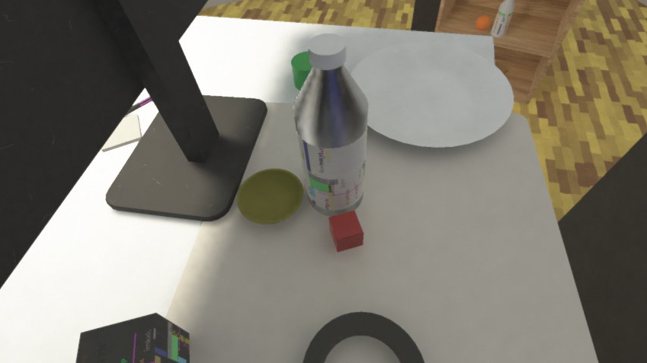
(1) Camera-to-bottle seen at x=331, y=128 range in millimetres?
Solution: ~297 mm
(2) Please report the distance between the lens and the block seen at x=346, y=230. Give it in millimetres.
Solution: ~367 mm
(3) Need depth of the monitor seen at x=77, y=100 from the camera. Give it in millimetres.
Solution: ~290 mm
